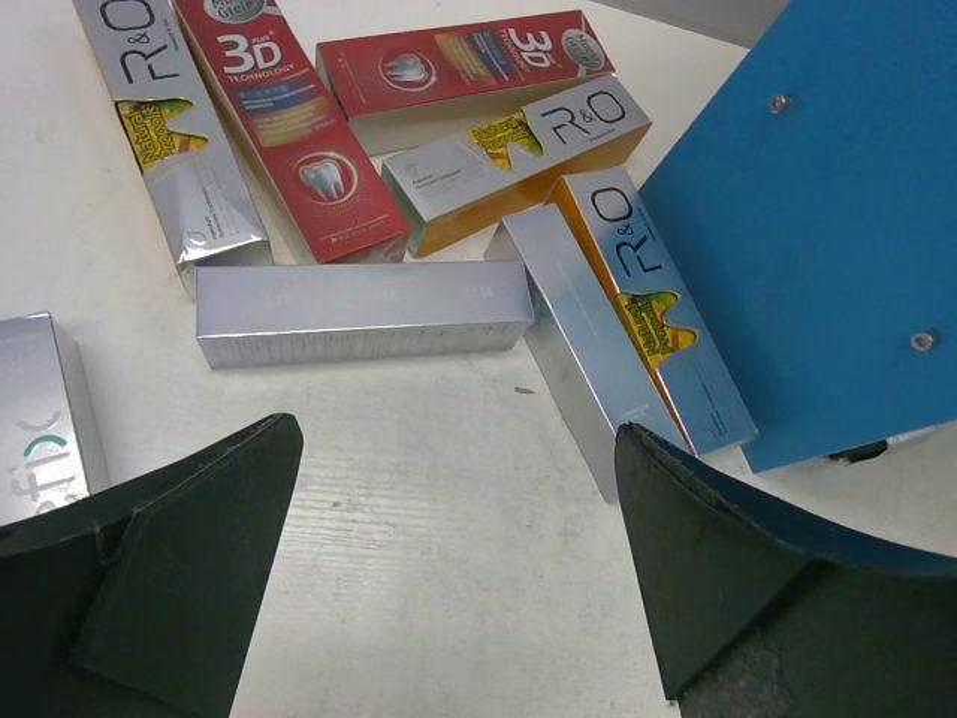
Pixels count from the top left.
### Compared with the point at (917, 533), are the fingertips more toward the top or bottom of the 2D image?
The fingertips are closer to the top edge than the point at (917, 533).

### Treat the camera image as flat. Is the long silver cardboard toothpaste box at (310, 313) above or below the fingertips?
In the camera image, the long silver cardboard toothpaste box at (310, 313) is above the fingertips.

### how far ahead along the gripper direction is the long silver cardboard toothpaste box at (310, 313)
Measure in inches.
Close to 4.6 in.

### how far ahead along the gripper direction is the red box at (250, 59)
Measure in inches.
Close to 10.5 in.

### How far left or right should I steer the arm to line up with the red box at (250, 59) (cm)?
Just about 12.9 cm left.

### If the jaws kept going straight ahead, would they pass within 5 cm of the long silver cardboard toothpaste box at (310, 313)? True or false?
False.

